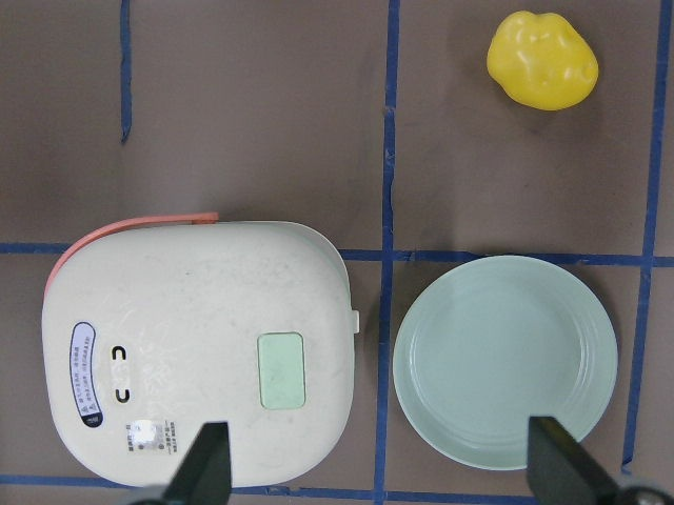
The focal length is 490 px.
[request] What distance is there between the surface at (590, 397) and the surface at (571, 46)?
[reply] 0.307 m
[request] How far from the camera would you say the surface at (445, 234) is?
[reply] 0.451 m
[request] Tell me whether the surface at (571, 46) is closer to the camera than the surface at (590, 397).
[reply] yes
